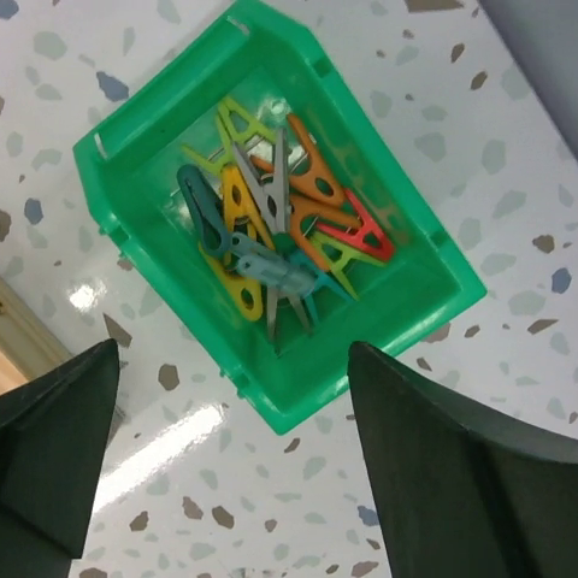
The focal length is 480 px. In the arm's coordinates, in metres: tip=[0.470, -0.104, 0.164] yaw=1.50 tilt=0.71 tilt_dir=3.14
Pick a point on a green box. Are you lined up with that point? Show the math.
Green box: pixel (258, 57)
Going straight down, the gripper lands at: (247, 288)
Gap right in the image: about 0.006 m
Gap up in the image: about 0.125 m
Image right, in the arm's axes = (cos(yaw), sin(yaw)) = (cos(1.50), sin(1.50)) = (0.071, 0.997)
Image up, in the arm's axes = (-sin(yaw), cos(yaw)) = (-0.997, 0.071)
Move = gap right * image right + gap up * image up = 0.006 * (0.071, 0.997) + 0.125 * (-0.997, 0.071) = (-0.124, 0.015) m
Target = tip + move = (0.470, -0.104) + (-0.124, 0.015) = (0.346, -0.089) m
Distance to move = sqrt((-0.124)^2 + 0.015^2) = 0.125 m
Lined up (within 0.02 m)? 0.125 >= 0.02, so no
